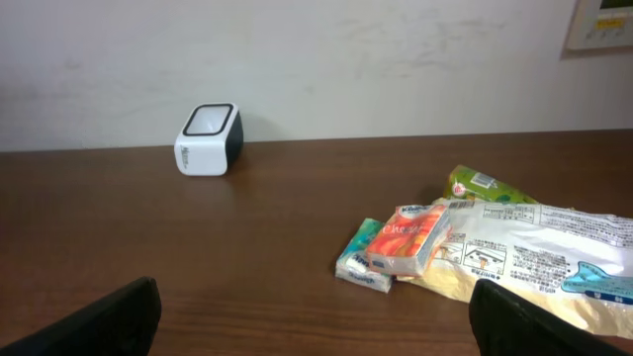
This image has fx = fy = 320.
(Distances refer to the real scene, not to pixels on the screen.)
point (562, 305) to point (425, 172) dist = 27.5 cm.
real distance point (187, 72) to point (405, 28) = 39.7 cm.
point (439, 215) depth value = 28.5 cm.
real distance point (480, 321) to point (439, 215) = 20.6 cm.
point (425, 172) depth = 49.4 cm.
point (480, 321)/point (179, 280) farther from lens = Point (179, 280).
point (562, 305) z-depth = 24.0 cm.
